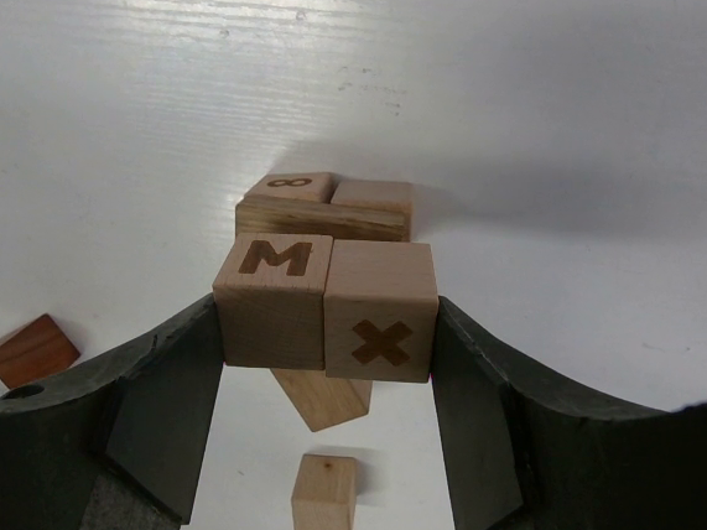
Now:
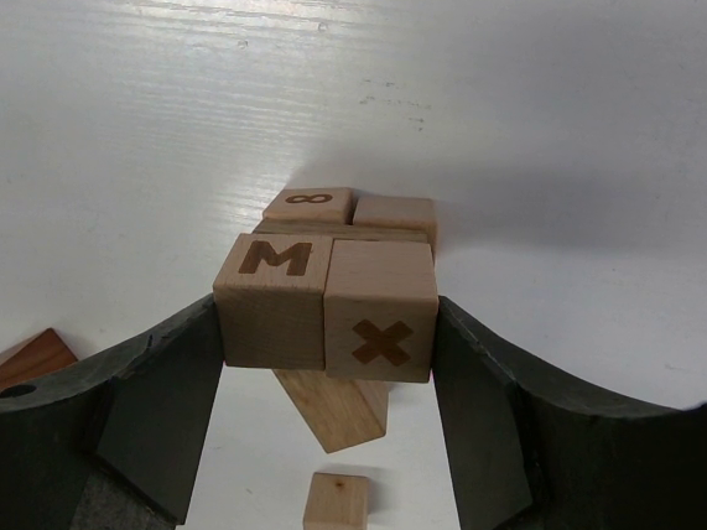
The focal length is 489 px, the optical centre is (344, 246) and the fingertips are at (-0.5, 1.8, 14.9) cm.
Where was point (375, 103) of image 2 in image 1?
[353, 89]
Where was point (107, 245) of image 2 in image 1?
[98, 232]
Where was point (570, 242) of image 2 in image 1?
[546, 224]
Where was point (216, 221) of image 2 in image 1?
[202, 207]
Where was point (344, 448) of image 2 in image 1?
[329, 426]
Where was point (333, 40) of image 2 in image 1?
[311, 28]
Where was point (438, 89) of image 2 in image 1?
[414, 75]
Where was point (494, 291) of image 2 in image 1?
[472, 272]
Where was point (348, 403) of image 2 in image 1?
[331, 382]
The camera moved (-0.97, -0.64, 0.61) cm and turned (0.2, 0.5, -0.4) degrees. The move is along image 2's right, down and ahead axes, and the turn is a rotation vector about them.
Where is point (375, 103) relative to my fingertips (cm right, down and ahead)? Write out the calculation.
Match in image 1: (353, 89)
Lens distortion: small
With the camera's turn undone = (353, 89) rotated by (-0.2, -0.5, 0.4) degrees = (350, 91)
Disparity in x = 350 − 375 = -25 px
Pixels from centre = 350 − 344 = 6 px
Depth = (focal length × move right − pixels from centre × move ahead) ÷ disparity = (489 × (-0.97) − 6 × 0.61) ÷ (-25) = (-474.33 − 3.66) ÷ (-25) = -477.99 ÷ (-25) = 19.1 cm
Right of the camera = (x − centre x) × depth ÷ focal length = (375 − 344) × 19.1 ÷ 489 = 1.2 cm
Down from the camera = (y − centre y) × depth ÷ focal length = (103 − 246) × 19.1 ÷ 489 = -5.6 cm
Offset = (right, down, depth) − fingertips = (1.2, -5.6, 19.1) − (-0.5, 1.8, 14.9) = (1.7, -7.4, 4.2) cm
If I closed now, would that point be between the fingertips? no
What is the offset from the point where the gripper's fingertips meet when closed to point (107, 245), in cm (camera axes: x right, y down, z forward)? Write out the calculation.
Match in image 1: (98, 232)
Lens distortion: small
With the camera's turn undone = (98, 232) rotated by (-0.2, -0.5, 0.4) degrees = (93, 232)
Disparity in x = 93 − 107 = -14 px
Pixels from centre = 93 − 344 = -251 px
Depth = (focal length × move right − pixels from centre × move ahead) ÷ disparity = (489 × (-0.97) − (-251) × 0.61) ÷ (-14) = (-474.33 − (-153.11)) ÷ (-14) = -321.22 ÷ (-14) = 22.9 cm
Right of the camera = (x − centre x) × depth ÷ focal length = (107 − 344) × 22.9 ÷ 489 = -11.1 cm
Down from the camera = (y − centre y) × depth ÷ focal length = (245 − 246) × 22.9 ÷ 489 = 0.0 cm
Offset = (right, down, depth) − fingertips = (-11.1, 0.0, 22.9) − (-0.5, 1.8, 14.9) = (-10.6, -1.8, 8.0) cm
If I closed now, would that point be between the fingertips? no
